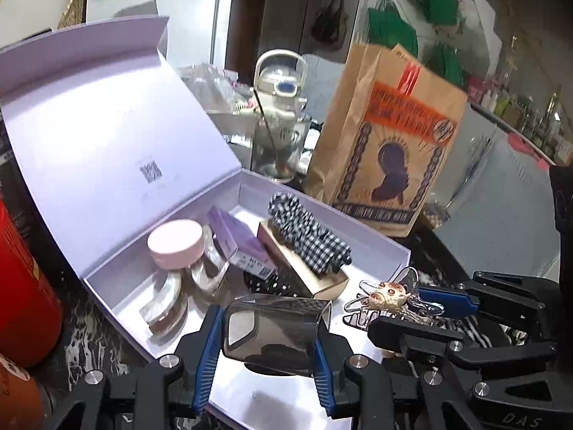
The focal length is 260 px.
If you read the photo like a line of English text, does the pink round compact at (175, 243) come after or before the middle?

before

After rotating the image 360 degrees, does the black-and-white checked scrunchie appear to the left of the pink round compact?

no

